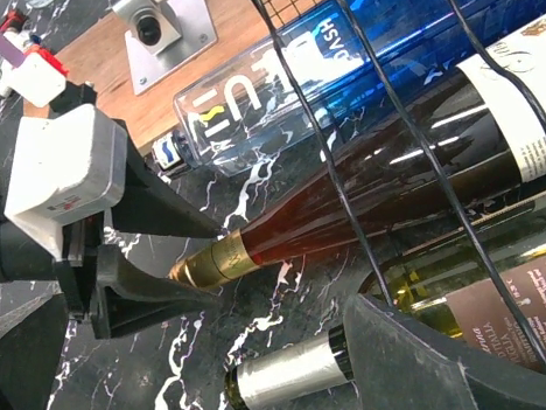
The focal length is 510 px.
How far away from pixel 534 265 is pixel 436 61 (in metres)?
0.184

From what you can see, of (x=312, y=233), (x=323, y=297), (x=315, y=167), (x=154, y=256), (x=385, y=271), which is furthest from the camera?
(x=154, y=256)

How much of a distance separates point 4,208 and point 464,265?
231 millimetres

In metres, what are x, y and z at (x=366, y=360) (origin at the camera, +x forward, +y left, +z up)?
(0.130, -0.024, -0.040)

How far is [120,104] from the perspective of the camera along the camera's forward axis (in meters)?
0.514

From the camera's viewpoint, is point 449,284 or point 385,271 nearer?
point 449,284

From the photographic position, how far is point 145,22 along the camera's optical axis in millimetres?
469

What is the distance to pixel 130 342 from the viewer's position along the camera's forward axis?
0.406 metres

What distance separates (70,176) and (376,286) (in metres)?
0.158

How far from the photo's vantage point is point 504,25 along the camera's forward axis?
347 millimetres

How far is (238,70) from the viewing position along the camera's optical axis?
1.157 feet

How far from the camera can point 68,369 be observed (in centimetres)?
42.4

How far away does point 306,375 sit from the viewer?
0.269 meters

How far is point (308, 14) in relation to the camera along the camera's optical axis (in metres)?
0.347

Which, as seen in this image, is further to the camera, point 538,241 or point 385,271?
point 385,271

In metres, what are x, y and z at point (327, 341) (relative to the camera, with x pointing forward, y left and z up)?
(0.269, -0.028, -0.072)

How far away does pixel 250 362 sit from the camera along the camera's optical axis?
0.287 metres

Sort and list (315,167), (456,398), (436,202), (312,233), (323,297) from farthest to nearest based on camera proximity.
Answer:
(315,167) > (323,297) > (312,233) > (436,202) > (456,398)

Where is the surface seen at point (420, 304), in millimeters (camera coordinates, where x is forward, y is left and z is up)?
(240, -67, -46)

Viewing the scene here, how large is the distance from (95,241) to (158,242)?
0.174 m

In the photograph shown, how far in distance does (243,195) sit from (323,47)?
134mm

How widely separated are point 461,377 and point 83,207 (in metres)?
0.170

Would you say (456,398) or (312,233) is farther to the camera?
(312,233)
